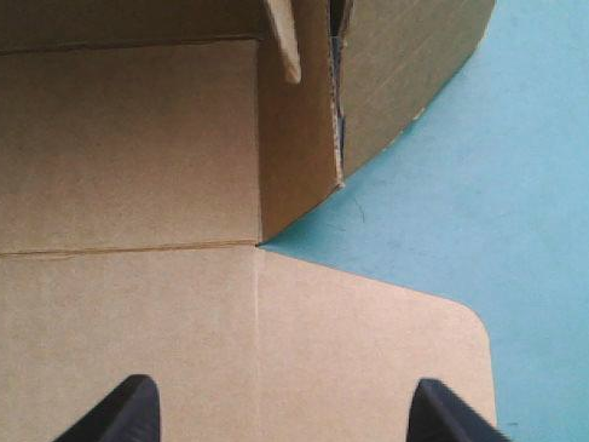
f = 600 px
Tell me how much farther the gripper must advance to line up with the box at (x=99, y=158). 6.7 inches
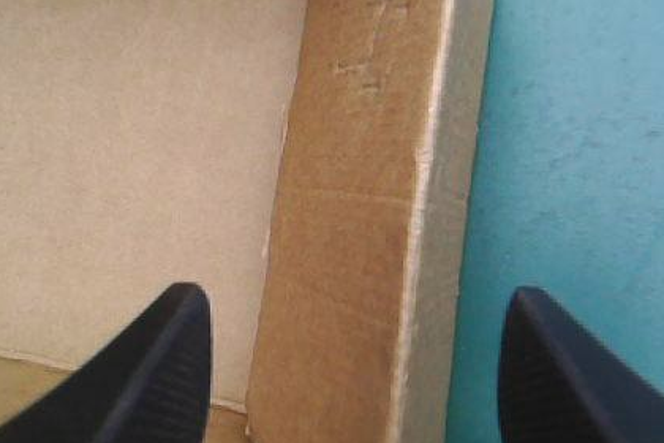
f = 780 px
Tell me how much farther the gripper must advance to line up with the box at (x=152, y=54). 8.8 inches
